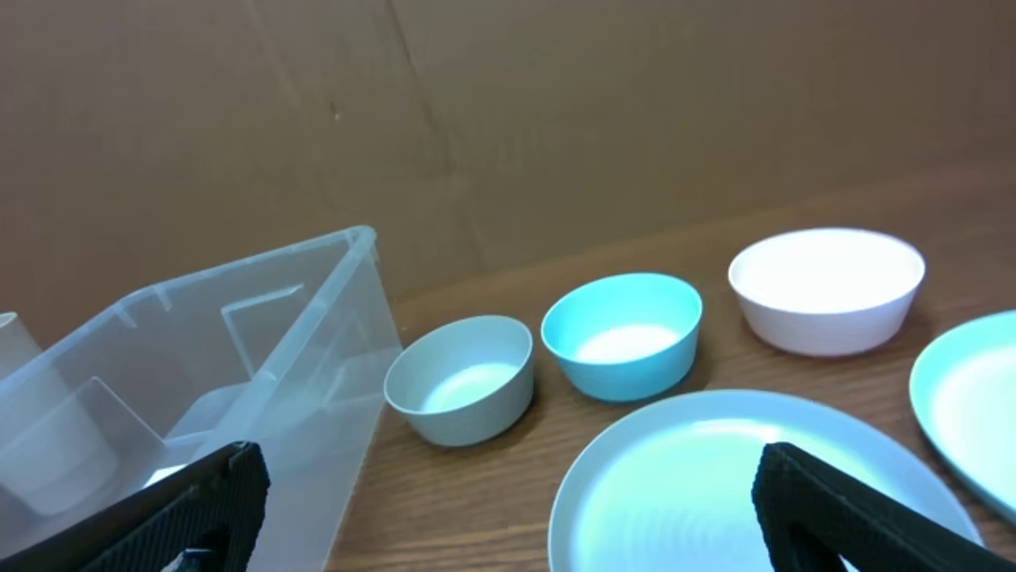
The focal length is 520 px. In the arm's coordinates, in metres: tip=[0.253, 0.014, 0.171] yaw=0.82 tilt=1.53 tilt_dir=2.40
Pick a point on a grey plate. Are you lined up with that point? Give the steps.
Grey plate: pixel (675, 493)
Spot straight below the gripper: below the picture
Gap right in the picture ≈ 0.046 m
Gap up in the picture ≈ 0.136 m
Picture right, in the arm's axes = (cos(yaw), sin(yaw)) = (cos(0.82), sin(0.82)) = (0.682, 0.731)
Picture up, in the arm's axes = (-sin(yaw), cos(yaw)) = (-0.731, 0.682)
Move = gap right * picture right + gap up * picture up = 0.046 * (0.682, 0.731) + 0.136 * (-0.731, 0.682) = (-0.068, 0.126) m
Goal = tip + move = (0.253, 0.014) + (-0.068, 0.126) = (0.185, 0.140) m
Distance to move = sqrt((-0.068)^2 + 0.126^2) = 0.143 m
Lined up (within 0.02 m)? 0.143 >= 0.02, so no
